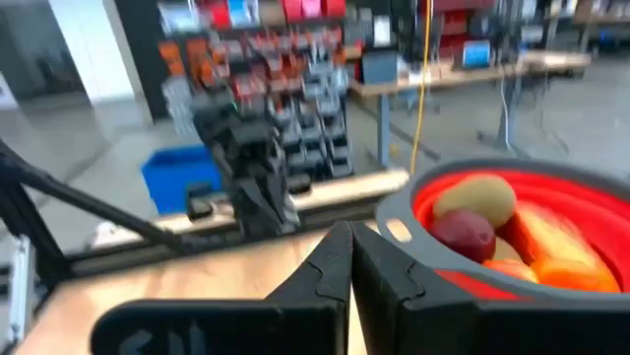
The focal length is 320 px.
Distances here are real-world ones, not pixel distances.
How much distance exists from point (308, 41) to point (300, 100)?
0.381 metres

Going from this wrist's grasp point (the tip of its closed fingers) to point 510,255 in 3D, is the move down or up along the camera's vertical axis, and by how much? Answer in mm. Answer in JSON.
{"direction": "down", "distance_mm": 44}

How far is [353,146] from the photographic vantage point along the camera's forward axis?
10.630ft

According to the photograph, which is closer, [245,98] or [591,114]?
[245,98]

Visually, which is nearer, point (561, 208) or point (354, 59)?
point (561, 208)

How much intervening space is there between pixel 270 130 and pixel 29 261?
1.504ft

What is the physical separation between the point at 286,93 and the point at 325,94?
0.872ft

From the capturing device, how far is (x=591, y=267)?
0.720 ft

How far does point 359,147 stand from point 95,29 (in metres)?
3.979

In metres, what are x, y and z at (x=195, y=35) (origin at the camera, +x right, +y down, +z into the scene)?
(-0.893, -1.051, 2.318)

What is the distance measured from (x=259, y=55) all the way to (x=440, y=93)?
11.778ft

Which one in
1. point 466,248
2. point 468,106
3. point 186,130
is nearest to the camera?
point 466,248

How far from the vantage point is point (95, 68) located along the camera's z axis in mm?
4457

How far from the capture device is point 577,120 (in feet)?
11.024

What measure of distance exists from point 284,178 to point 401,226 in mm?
239

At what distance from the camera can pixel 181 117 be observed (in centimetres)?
260.5

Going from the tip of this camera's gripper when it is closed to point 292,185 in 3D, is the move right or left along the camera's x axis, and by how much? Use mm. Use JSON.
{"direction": "left", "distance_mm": 46}

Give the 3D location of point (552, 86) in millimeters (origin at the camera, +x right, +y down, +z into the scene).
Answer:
(3451, -1352, 4581)

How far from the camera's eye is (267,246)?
0.609 meters

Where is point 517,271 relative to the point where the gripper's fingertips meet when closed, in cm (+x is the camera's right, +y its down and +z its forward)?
(12.6, 4.5, 10.5)

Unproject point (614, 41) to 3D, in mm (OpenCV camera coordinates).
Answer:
(4817, -2211, 5080)

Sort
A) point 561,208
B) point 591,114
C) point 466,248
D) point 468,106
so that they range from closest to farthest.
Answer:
point 466,248 → point 561,208 → point 591,114 → point 468,106

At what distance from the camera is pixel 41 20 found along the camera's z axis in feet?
13.561

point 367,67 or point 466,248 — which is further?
point 367,67

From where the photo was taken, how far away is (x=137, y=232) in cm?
55.1

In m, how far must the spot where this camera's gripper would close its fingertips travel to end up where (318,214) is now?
0.557

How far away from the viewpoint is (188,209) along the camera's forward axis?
38.7 cm
